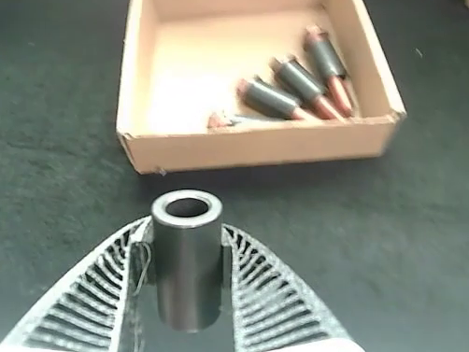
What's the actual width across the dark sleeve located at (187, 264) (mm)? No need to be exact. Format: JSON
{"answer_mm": 20}
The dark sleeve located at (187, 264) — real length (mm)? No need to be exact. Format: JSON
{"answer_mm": 42}
